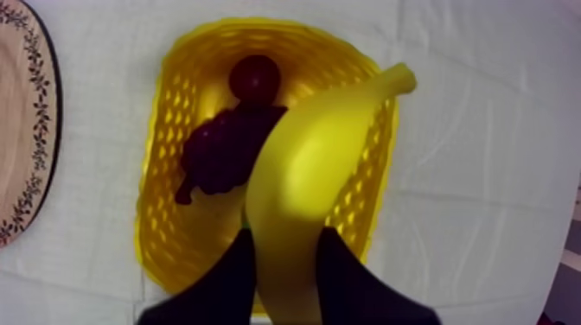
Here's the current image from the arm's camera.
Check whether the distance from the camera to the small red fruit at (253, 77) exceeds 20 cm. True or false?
True.
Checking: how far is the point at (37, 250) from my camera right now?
~27.8 cm.
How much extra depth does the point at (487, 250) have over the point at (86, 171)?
~13.5 cm.
